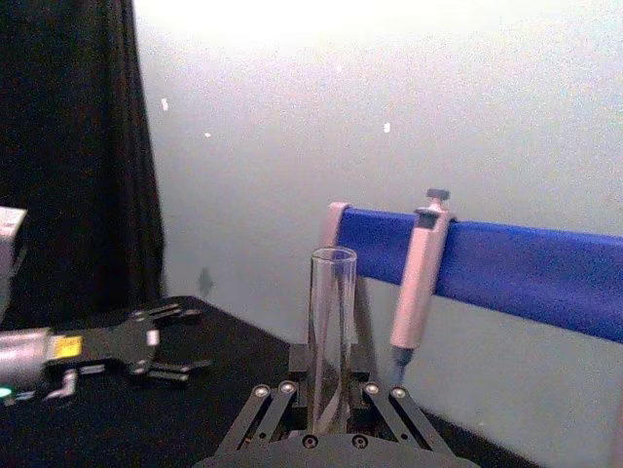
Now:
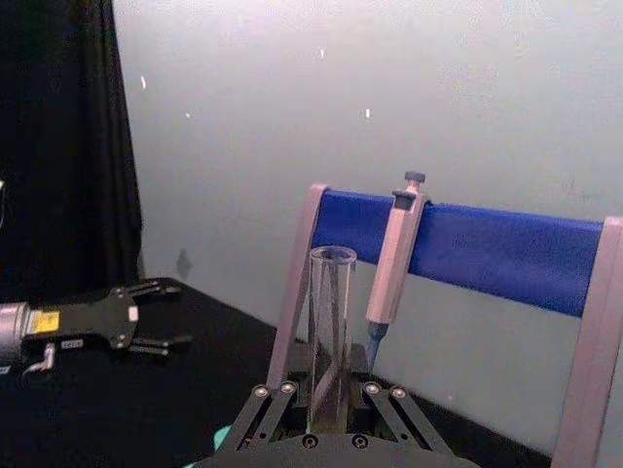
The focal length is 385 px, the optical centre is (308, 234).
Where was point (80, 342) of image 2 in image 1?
[100, 368]
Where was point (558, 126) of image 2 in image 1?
[590, 136]
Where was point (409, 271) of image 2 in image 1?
[434, 293]
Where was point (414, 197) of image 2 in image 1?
[437, 215]
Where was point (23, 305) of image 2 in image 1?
[45, 330]
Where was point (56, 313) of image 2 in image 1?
[77, 338]
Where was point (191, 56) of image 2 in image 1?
[210, 78]
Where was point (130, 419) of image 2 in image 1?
[150, 445]
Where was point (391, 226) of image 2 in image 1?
[414, 246]
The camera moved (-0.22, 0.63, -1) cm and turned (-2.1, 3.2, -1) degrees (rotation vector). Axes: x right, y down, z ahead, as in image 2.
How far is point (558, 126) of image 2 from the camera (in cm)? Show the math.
Match in image 1: (590, 136)
Lens distortion: small
With the camera's turn undone = (590, 136) rotated by (2.1, -3.2, 1) degrees = (562, 130)
Parallax in x = 562 - 558 = 4 px, too small to triangulate
Depth ≈ 36.0 cm
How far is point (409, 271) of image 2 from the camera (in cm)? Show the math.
Match in image 1: (434, 293)
Lens distortion: small
With the camera's turn undone = (434, 293) rotated by (2.1, -3.2, 1) degrees = (409, 280)
Parallax in y = 280 - 271 = 9 px, too small to triangulate
Depth ≈ 34.9 cm
